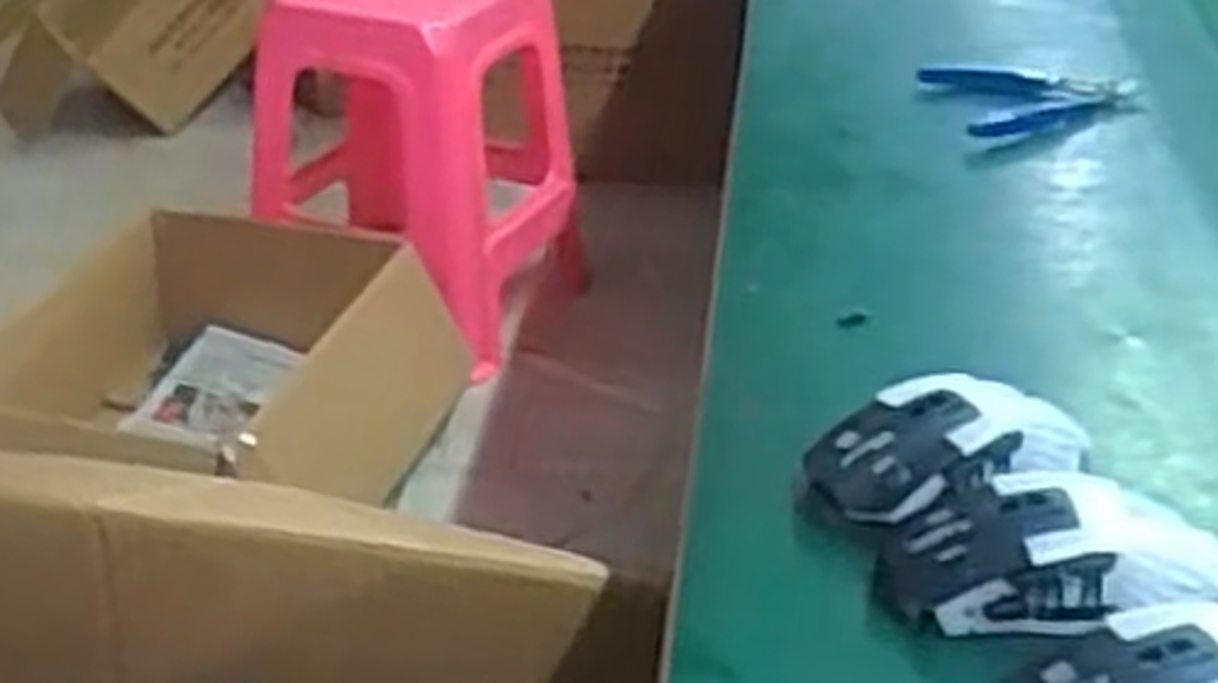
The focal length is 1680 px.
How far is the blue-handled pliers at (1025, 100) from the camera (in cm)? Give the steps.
Opposite edges: (920, 90), (1132, 90)
Actual span across the view: about 12.6 cm
Span in pixels = 1132 - 920 = 212 px
Distance from the camera = focal length * actual span / span in pixels = 1680 * 12.6 / 212 = 99.8 cm
